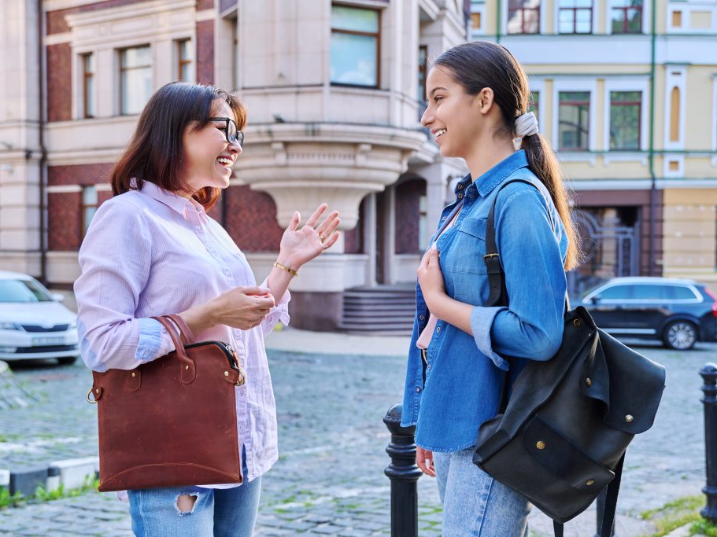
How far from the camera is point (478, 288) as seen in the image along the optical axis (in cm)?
234

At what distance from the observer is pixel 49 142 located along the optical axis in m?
24.7

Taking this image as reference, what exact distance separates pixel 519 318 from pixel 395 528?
157 cm

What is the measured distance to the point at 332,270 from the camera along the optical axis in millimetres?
19464

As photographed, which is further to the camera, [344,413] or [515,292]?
[344,413]

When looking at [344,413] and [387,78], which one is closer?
[344,413]

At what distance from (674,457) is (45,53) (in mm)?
22242

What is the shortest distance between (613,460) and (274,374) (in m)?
10.9

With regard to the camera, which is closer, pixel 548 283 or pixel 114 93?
pixel 548 283

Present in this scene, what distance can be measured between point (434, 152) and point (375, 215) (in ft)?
7.53

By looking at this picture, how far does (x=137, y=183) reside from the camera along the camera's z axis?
2615 mm

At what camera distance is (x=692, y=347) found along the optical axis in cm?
1816

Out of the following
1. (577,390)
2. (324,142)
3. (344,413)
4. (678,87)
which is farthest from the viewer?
(678,87)

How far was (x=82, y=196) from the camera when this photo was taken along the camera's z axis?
79.6ft

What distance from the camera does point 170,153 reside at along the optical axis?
8.53 ft

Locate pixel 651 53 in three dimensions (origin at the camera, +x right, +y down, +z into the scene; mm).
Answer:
(9315, -6837, 27326)

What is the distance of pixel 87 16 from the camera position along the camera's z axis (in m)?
23.5

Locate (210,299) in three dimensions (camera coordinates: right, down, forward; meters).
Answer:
(-0.43, 0.09, 2.47)

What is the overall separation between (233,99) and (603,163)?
1046 inches

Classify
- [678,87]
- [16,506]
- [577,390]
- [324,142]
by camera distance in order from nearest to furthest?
1. [577,390]
2. [16,506]
3. [324,142]
4. [678,87]

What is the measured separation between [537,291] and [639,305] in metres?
16.9

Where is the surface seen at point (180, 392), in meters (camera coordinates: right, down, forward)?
(-0.49, 0.34, 2.34)

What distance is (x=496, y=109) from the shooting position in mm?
2471
